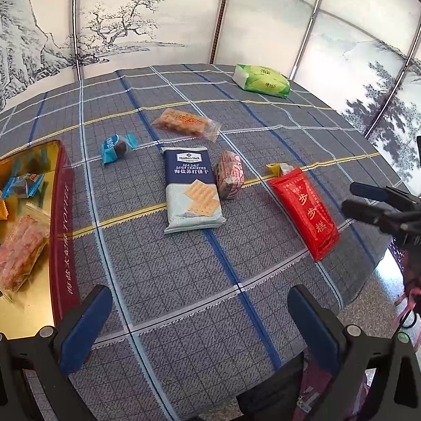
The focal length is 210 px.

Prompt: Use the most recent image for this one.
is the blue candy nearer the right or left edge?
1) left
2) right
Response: 1) left

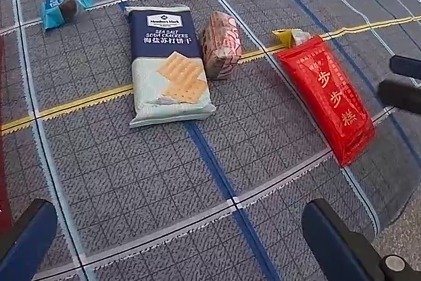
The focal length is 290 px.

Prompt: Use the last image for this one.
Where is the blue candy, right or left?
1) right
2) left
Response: 2) left

